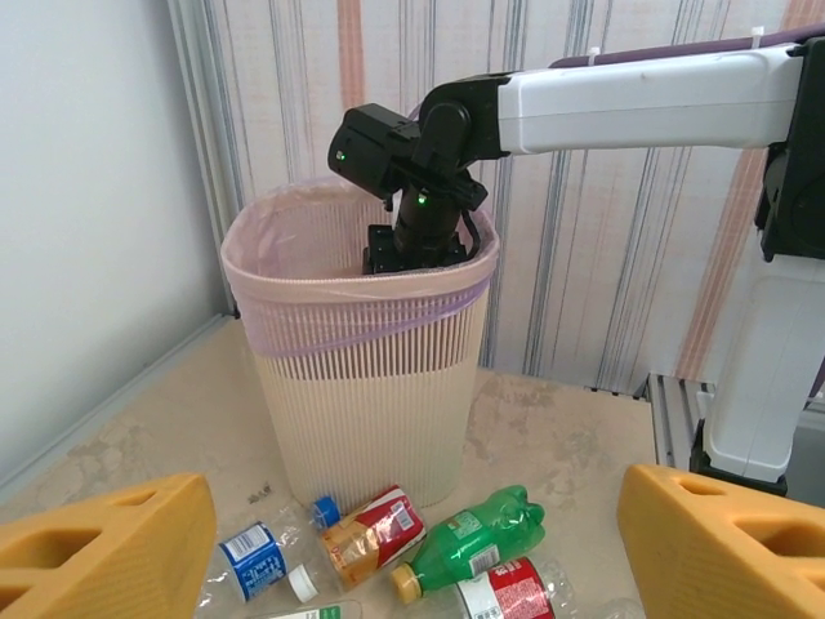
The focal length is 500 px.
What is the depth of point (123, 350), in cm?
80.6
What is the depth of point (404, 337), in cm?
42.1
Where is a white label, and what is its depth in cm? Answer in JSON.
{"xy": [485, 560], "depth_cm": 45.3}
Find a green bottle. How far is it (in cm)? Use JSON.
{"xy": [494, 531], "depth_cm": 46.6}
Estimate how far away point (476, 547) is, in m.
0.46
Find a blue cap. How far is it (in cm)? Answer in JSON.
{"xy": [325, 510], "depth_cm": 50.8}
